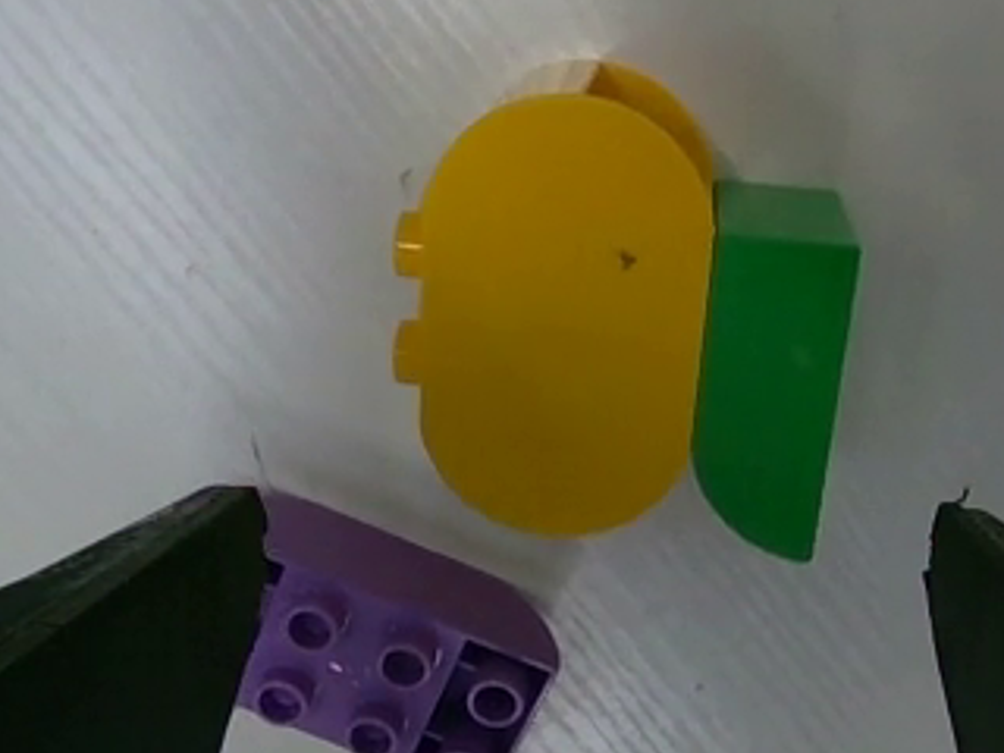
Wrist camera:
> Suppose the purple brick seen at (396, 651) and the green lego seen at (785, 252) swapped spots. In the image, which side of the green lego seen at (785, 252) would the purple brick seen at (396, 651) then be on: left or right?
A: right
B: left
A: right
> To separate the rounded yellow lego seen at (556, 249) from the purple brick seen at (396, 651) by inserting the gripper between them, on which side of the purple brick seen at (396, 651) does it enter in the image, right or left?
A: right
B: left
A: right
> In 'from the camera, the rounded yellow lego seen at (556, 249) is on the ___ of the green lego seen at (785, 252)', which option is correct, right or left?
A: right
B: left
B: left
> A curtain is lowered over the photo from its top edge. Which of the purple brick seen at (396, 651) or the green lego seen at (785, 252) gets covered first?
A: the green lego
B: the purple brick
A: the green lego
